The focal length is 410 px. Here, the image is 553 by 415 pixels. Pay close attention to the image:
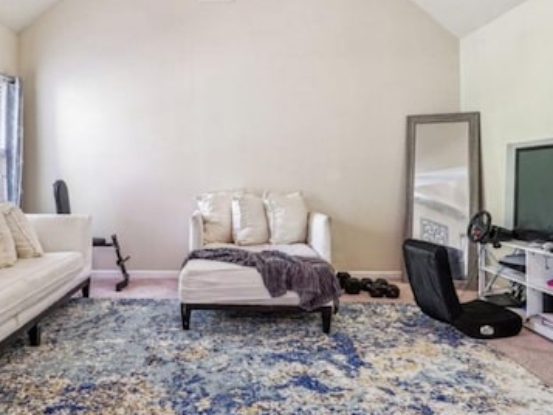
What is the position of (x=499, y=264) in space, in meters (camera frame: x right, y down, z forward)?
(1.82, 0.45, 3.67)

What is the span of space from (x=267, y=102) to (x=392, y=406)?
10.6ft

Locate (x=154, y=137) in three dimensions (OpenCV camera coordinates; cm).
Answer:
(-136, -78, 439)

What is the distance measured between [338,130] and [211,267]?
2.34 metres

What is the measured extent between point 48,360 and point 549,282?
3.32 meters

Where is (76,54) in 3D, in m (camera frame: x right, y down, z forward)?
(-2.21, -1.69, 4.25)

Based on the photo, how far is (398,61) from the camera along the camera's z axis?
4.58 metres

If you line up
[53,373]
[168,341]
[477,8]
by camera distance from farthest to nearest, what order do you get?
[477,8]
[168,341]
[53,373]

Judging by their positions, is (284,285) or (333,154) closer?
(284,285)

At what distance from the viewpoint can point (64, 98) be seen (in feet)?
14.1

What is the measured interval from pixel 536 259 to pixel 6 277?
3625 mm

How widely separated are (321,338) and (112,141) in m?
3.01

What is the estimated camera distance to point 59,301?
3.03m

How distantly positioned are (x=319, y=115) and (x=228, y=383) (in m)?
3.10

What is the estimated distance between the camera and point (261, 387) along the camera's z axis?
7.29 ft

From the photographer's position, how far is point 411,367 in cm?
255

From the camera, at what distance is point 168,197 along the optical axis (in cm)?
446

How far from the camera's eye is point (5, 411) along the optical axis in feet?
6.17

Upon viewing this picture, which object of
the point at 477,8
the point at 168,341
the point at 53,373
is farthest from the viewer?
the point at 477,8

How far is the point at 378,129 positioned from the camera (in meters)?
4.61

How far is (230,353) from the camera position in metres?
2.62

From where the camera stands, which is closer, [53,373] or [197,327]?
[53,373]

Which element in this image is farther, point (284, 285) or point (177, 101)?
point (177, 101)
